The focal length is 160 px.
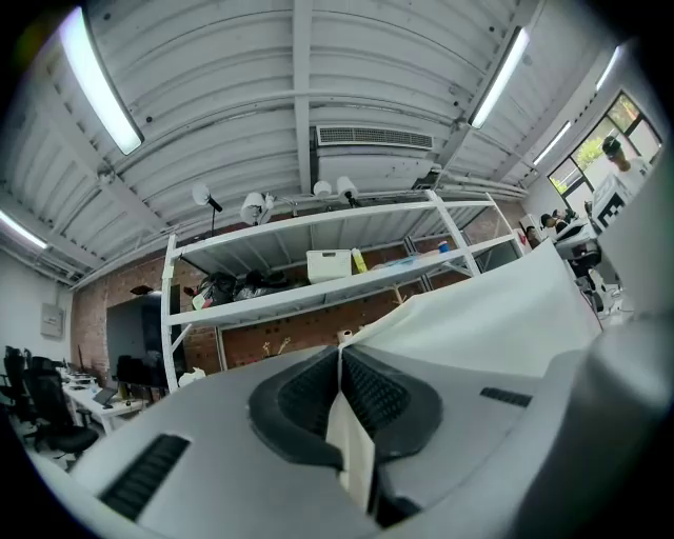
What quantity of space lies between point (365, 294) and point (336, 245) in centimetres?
50.8

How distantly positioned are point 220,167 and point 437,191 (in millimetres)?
2657

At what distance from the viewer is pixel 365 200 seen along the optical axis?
71.72 inches

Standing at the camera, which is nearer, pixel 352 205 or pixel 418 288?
pixel 352 205

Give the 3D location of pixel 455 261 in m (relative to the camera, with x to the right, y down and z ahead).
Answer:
(0.905, -0.059, 1.042)

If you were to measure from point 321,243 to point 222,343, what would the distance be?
3.897 ft

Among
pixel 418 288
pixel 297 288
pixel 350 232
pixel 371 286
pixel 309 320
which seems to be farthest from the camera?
pixel 418 288

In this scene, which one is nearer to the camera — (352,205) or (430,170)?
(352,205)

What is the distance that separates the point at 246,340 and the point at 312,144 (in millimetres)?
1816

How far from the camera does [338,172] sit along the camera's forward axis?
1.400 meters

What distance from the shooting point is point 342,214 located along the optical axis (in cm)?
92.7

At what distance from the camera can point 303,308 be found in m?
1.294

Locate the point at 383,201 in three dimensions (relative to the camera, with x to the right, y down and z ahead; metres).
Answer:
(0.606, -0.867, 1.891)

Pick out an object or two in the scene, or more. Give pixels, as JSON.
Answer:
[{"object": "cloth", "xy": [495, 315]}]

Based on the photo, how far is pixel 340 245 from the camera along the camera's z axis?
1350mm

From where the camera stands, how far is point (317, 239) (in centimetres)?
114.6

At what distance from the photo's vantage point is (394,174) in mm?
1557

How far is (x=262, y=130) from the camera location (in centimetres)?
105.9
